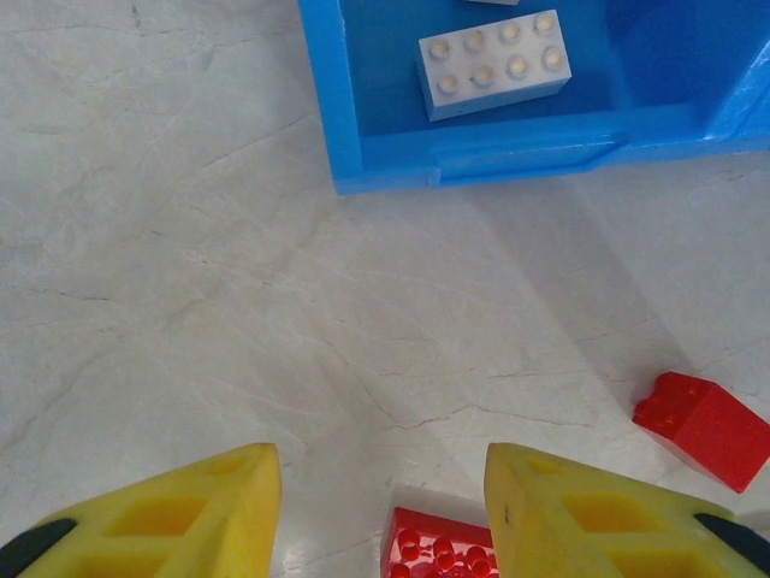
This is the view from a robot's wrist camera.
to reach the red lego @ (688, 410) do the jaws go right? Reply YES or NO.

YES

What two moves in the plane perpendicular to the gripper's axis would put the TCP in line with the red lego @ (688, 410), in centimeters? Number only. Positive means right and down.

(13.3, 6.2)

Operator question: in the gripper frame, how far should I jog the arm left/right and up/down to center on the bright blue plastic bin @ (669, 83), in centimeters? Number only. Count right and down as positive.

(11.9, -6.5)

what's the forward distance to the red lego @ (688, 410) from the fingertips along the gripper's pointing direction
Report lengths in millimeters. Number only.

90

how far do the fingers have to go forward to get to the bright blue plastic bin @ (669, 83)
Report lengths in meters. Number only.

0.141

